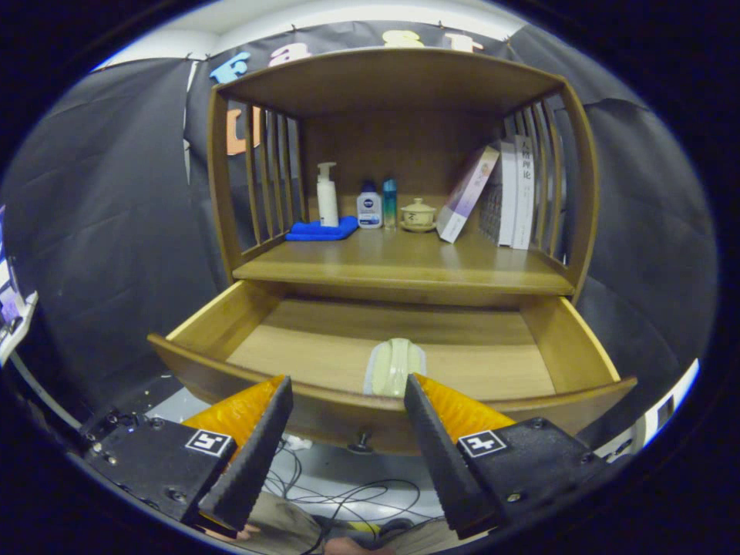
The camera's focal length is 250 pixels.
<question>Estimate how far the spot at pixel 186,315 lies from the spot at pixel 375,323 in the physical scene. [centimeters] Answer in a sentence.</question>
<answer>The spot at pixel 375,323 and the spot at pixel 186,315 sit about 102.2 centimeters from each other.</answer>
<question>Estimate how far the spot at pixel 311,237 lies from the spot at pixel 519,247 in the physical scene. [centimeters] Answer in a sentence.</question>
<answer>The spot at pixel 519,247 and the spot at pixel 311,237 sit about 43.9 centimeters from each other.</answer>
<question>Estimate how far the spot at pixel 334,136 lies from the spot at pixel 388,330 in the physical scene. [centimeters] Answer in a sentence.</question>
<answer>The spot at pixel 388,330 and the spot at pixel 334,136 sit about 55.3 centimeters from each other.</answer>
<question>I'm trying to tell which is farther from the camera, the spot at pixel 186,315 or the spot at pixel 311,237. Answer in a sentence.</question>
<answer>As for the spot at pixel 186,315 and the spot at pixel 311,237, the farther away is the spot at pixel 186,315.</answer>
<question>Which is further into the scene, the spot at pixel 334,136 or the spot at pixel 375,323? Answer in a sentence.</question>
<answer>When the spot at pixel 334,136 and the spot at pixel 375,323 are compared by camera distance, the farther is the spot at pixel 334,136.</answer>
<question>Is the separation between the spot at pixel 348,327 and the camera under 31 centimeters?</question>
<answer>No.</answer>
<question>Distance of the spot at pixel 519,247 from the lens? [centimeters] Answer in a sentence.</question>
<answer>Looking through the camera, the spot at pixel 519,247 is about 44.0 centimeters away.</answer>
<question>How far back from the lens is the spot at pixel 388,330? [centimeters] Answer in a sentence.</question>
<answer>The camera depth at the spot at pixel 388,330 is 39.7 centimeters.</answer>
